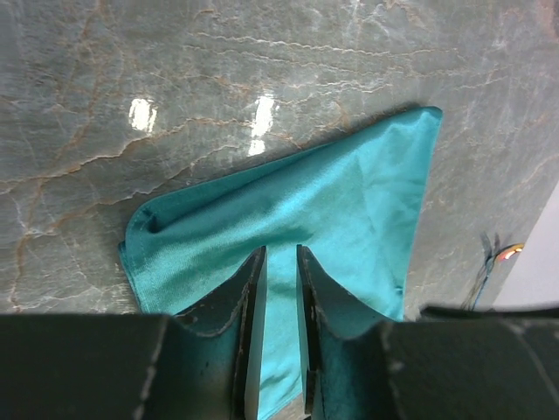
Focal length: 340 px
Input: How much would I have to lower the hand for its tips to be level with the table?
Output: 5.2 centimetres
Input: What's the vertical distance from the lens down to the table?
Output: 14.8 centimetres
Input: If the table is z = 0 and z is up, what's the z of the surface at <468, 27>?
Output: 0.0 centimetres
